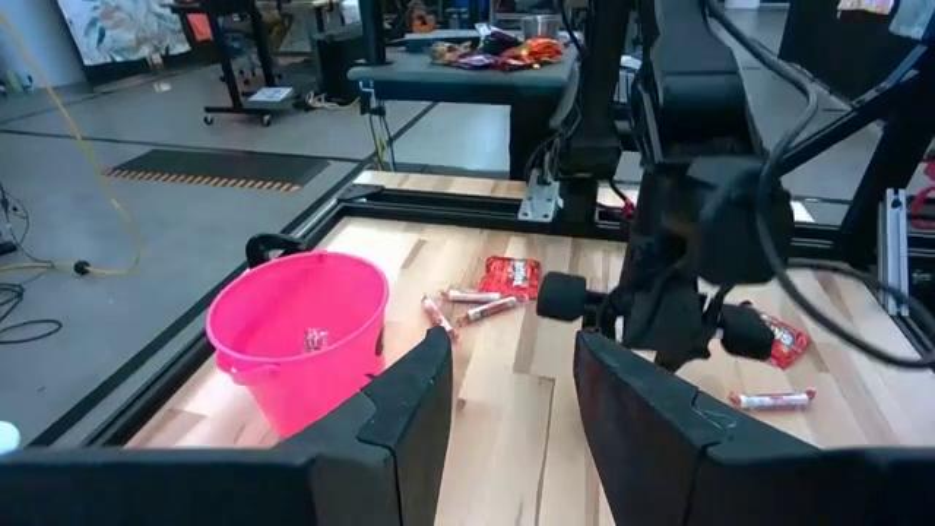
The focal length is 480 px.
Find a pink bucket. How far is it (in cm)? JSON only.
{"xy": [300, 336], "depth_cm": 47.4}
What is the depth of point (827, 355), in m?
0.481
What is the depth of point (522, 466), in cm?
38.6
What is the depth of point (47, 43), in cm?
460.7
